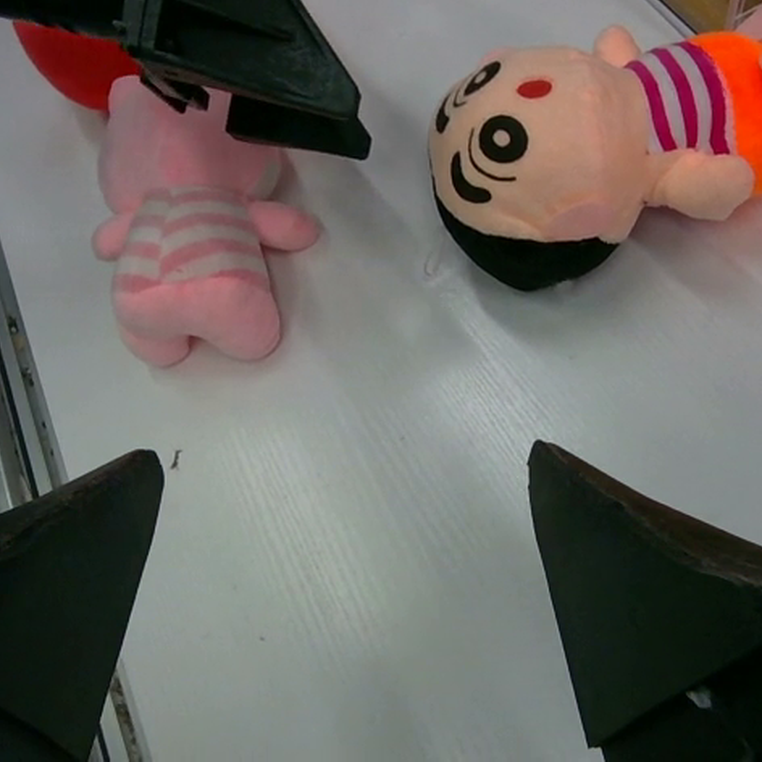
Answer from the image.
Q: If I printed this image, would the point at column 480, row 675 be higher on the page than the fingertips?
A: No.
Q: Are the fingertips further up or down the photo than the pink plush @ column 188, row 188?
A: Down.
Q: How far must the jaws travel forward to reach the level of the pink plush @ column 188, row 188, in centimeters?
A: Roughly 23.0 cm.
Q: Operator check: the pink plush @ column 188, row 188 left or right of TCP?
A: Left.
